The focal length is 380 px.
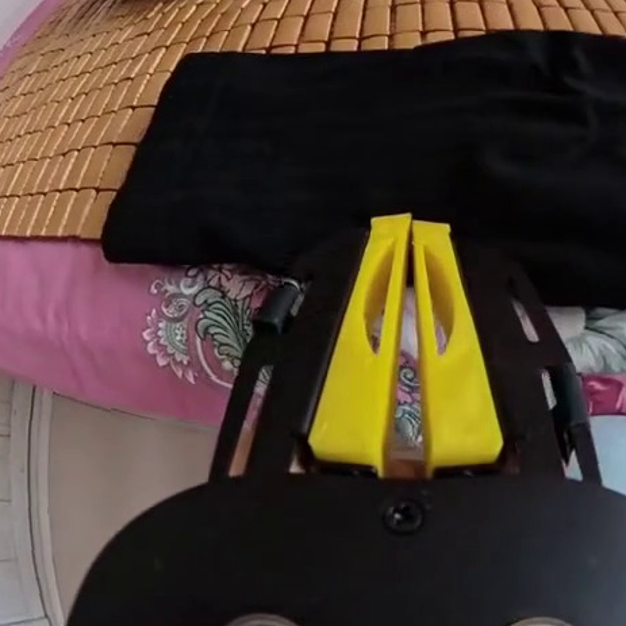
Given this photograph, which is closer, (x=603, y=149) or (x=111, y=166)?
(x=603, y=149)

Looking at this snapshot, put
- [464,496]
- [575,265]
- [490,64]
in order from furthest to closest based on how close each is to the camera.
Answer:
[490,64]
[575,265]
[464,496]

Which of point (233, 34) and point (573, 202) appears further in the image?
point (233, 34)

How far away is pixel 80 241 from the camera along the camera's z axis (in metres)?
0.32

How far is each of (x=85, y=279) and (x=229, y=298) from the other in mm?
146

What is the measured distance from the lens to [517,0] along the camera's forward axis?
24.9 cm

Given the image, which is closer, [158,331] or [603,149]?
[603,149]

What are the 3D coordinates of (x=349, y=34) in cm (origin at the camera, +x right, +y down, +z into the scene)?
(2.1, -25.3, 28.9)

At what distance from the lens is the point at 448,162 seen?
0.657 ft

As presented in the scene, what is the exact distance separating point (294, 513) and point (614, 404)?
0.765ft

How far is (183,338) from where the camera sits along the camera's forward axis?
0.27 meters

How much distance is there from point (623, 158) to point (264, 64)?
283 mm

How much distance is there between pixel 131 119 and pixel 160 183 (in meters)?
0.16

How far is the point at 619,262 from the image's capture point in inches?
6.10

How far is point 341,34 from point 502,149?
0.21 metres

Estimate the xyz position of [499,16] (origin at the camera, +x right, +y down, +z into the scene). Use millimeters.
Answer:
(161, -270, 247)

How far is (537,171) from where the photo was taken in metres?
0.18

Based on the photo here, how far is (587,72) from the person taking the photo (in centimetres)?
17.9

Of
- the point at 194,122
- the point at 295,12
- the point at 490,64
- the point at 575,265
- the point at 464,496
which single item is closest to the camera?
the point at 464,496

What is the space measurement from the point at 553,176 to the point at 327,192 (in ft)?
0.44

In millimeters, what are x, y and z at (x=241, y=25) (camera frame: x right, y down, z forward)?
(-99, -301, 341)

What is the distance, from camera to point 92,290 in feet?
0.98

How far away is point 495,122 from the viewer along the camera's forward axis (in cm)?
19.6
